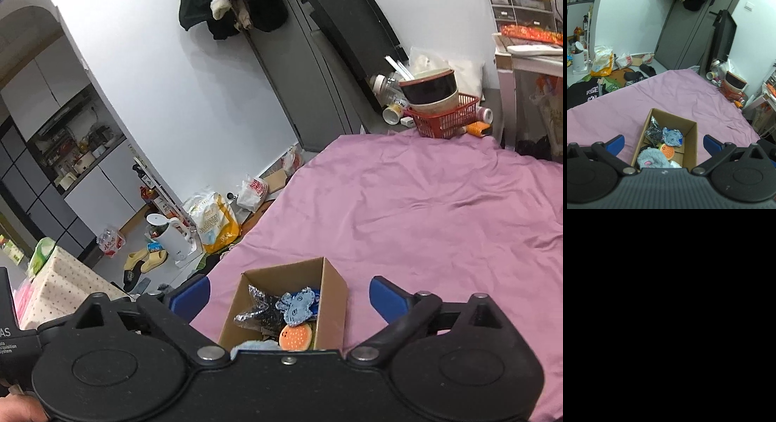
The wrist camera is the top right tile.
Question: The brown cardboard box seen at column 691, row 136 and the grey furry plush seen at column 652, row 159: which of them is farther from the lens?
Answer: The brown cardboard box.

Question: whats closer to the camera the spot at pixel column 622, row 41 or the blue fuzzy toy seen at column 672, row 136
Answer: The blue fuzzy toy seen at column 672, row 136.

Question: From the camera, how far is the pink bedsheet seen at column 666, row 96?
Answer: 0.548 m.

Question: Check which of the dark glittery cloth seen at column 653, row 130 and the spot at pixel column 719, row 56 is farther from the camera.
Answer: The spot at pixel column 719, row 56.

